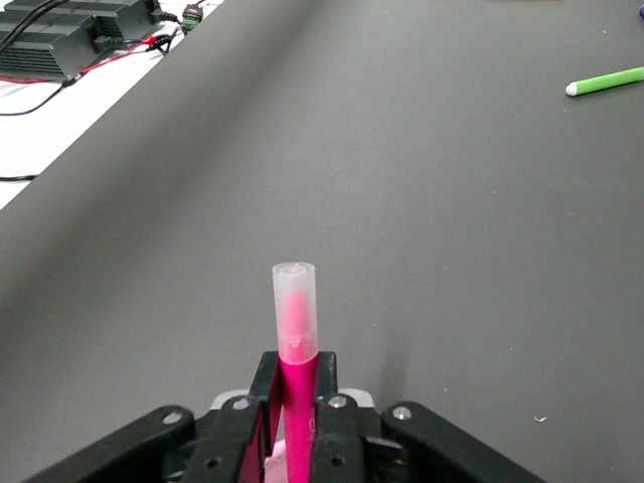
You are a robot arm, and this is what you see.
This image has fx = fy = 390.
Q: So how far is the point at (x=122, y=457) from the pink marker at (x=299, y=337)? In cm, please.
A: Approximately 6.1 cm.
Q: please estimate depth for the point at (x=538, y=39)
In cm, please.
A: Maybe 58.2 cm.
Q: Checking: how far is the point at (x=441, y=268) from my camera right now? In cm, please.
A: Somewhere near 33.4 cm.
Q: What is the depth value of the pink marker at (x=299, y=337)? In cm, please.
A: The depth is 13.6 cm.
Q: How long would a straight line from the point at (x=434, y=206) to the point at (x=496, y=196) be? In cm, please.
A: Approximately 6.3 cm.
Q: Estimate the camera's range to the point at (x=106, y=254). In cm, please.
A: The depth is 37.7 cm.
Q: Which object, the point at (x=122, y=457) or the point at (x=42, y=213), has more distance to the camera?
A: The point at (x=42, y=213) is the farther one.
